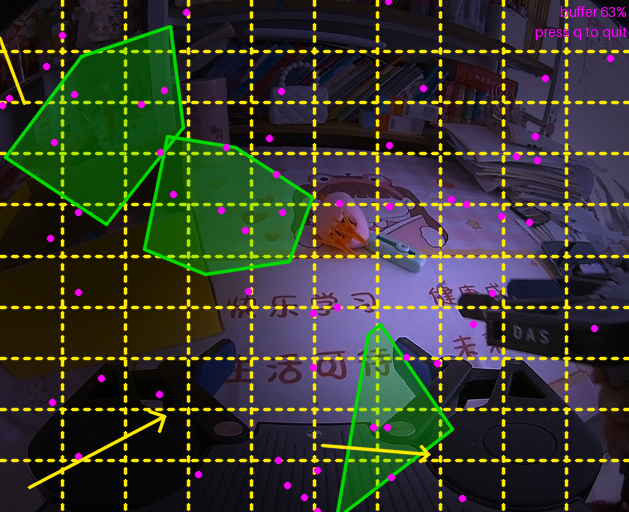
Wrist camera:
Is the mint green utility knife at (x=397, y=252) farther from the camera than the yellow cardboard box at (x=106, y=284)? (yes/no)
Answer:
Yes.
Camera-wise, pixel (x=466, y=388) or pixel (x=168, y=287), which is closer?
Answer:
Pixel (x=466, y=388).
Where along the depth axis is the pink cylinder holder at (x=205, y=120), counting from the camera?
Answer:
Around 42.8 centimetres.
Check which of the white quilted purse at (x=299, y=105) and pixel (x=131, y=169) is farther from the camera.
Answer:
The white quilted purse at (x=299, y=105).
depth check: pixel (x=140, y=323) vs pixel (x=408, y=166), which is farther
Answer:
Pixel (x=408, y=166).
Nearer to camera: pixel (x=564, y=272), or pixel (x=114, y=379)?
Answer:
Pixel (x=114, y=379).
